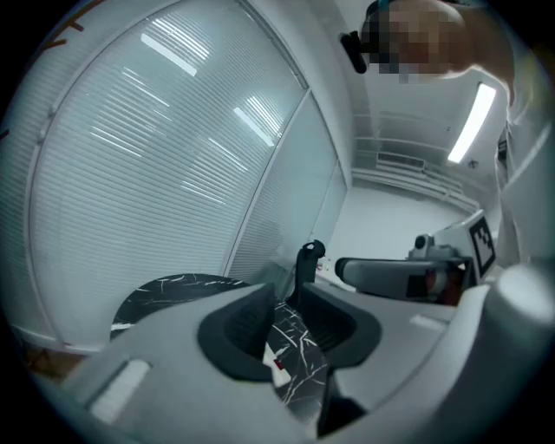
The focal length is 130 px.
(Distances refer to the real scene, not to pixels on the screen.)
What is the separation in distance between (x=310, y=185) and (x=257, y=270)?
38.46 inches

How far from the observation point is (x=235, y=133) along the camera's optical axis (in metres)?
0.59

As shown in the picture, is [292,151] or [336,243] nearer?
[292,151]

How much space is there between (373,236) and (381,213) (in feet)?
1.67

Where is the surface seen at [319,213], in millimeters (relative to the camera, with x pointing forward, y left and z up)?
(1711, -541, 99)

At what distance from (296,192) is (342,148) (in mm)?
1281

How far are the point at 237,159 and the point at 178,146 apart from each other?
29.9cm

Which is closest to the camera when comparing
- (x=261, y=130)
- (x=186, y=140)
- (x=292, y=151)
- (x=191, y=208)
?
(x=186, y=140)

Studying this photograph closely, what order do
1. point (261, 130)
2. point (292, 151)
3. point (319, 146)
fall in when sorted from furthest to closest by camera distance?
point (319, 146) → point (292, 151) → point (261, 130)

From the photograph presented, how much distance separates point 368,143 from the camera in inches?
85.24

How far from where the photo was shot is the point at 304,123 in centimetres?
97.2

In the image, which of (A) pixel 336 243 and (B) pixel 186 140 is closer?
(B) pixel 186 140

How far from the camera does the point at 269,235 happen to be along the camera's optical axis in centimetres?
104.1

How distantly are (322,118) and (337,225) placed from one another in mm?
1973

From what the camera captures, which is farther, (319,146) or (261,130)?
(319,146)

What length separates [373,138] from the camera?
187.6 centimetres

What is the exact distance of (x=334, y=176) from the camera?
1793mm

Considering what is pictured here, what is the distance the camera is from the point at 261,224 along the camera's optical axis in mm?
936

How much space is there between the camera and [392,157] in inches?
71.68

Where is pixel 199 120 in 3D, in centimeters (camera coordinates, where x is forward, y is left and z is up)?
(44.2, 35.2, 44.9)

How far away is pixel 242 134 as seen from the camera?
24.33 inches

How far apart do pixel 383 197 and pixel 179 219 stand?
128.40 inches

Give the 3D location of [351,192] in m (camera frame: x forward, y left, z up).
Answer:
(2.632, -1.592, 0.640)
